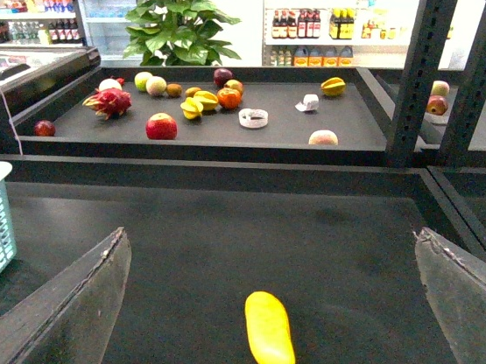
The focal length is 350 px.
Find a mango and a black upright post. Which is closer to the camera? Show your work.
Mango: pixel (269, 327), depth ≈ 48.7 cm
Black upright post: pixel (420, 49), depth ≈ 68.0 cm
Comparison: 48.7 < 68.0
Answer: mango
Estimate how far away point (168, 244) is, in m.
0.698
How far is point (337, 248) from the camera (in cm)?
68.3
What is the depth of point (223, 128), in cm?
115.7
